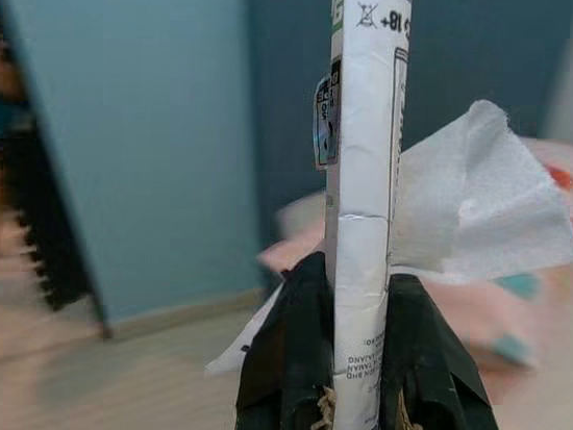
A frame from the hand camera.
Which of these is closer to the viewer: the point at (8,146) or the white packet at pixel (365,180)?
The white packet at pixel (365,180)
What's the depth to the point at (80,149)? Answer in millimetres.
868 millimetres
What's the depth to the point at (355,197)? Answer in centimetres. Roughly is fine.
7 centimetres
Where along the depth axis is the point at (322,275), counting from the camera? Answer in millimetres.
82 millimetres
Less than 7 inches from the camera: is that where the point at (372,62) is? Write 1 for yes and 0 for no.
1
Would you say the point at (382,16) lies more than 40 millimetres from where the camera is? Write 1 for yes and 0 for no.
1
